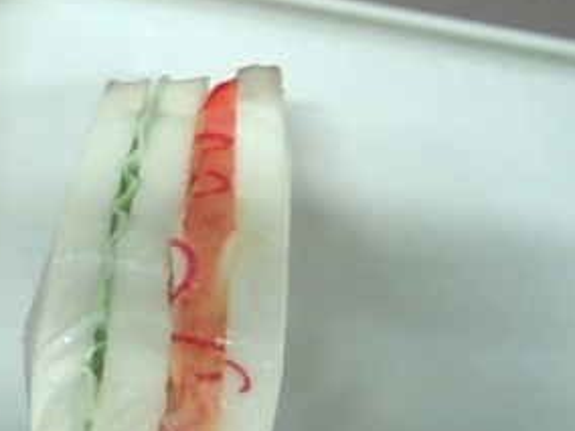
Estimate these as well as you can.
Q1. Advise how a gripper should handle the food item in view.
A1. Grip it gently so the soft bread and filling don't get squashed.

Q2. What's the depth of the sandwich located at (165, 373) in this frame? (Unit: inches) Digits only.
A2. 5.8

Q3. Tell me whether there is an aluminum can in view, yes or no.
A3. No, there is no aluminum can in view.

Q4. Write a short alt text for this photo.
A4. Wrapped sandwich on a pale surface

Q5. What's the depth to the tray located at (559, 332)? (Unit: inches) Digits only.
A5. 10.1

